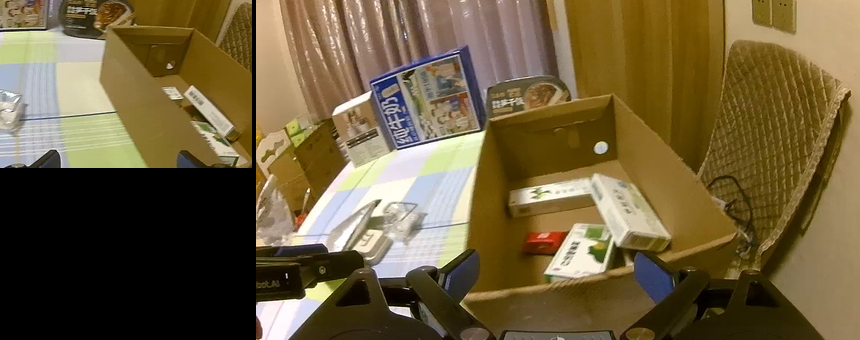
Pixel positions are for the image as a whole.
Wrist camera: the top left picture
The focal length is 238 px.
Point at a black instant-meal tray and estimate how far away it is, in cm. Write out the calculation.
Location: (97, 13)
Opposite edges: (59, 12), (133, 20)
Size in the image = sqrt((133 - 59)**2 + (20 - 12)**2) = 74 px
Actual size ~ 20.7 cm
Distance from the camera = focal length * actual size / size in the image = 238 * 20.7 / 74 = 66.6 cm
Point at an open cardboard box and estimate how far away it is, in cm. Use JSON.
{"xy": [142, 98], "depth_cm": 33.7}
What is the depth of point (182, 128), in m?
0.264
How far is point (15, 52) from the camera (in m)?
0.533
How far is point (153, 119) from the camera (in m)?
0.318
